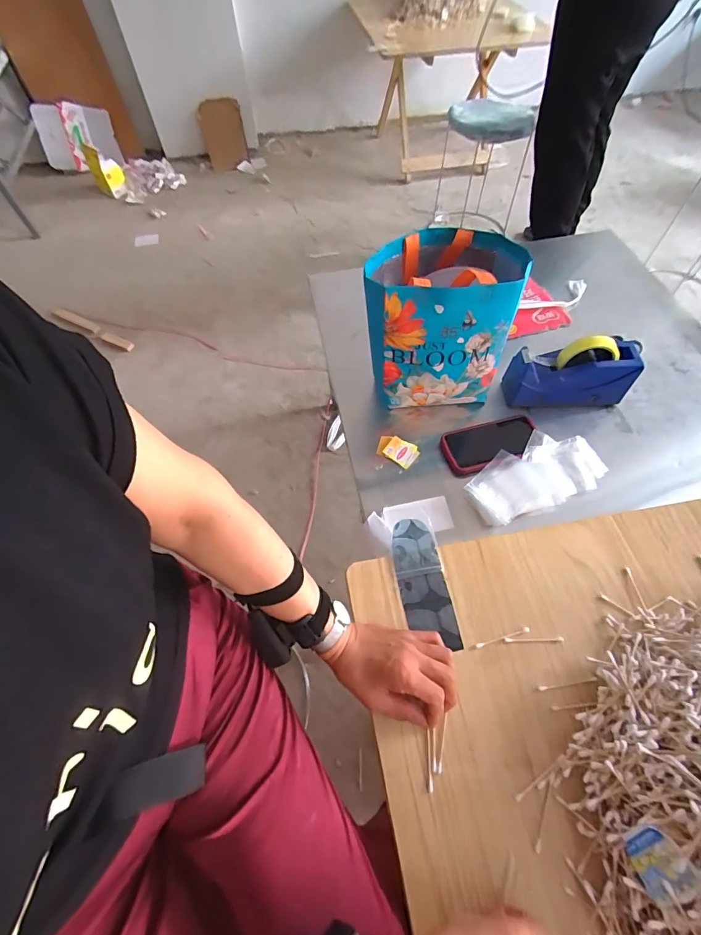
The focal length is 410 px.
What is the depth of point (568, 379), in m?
0.69
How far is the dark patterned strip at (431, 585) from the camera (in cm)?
54.8
